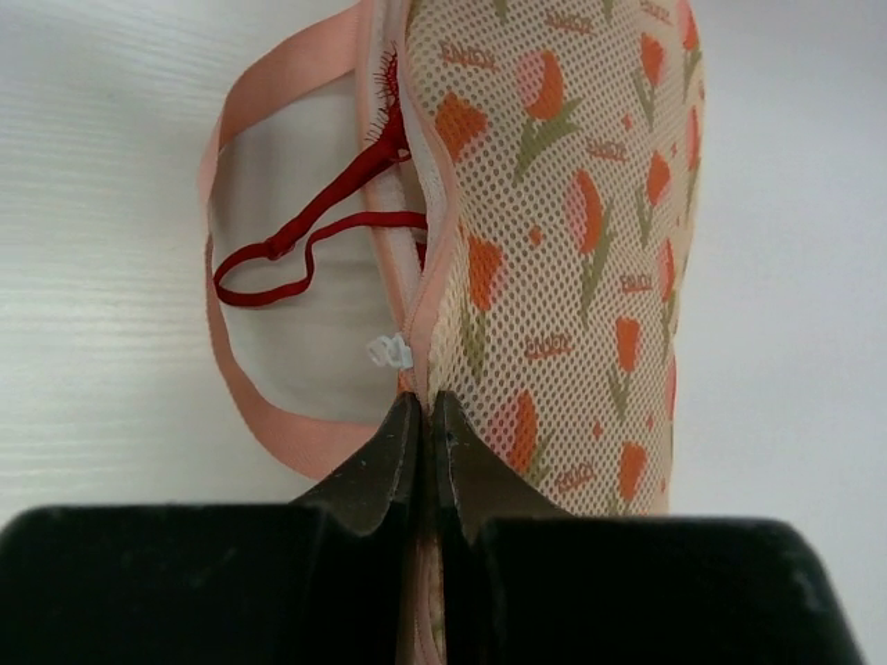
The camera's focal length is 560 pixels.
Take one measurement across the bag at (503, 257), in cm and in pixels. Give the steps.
Actual span ≈ 19.8 cm
Opposite edges: (207, 257), (686, 257)
Apparent span = 686 − 207 = 479 px
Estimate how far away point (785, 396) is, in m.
0.349
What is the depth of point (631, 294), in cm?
20.6
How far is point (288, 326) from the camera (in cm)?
22.6
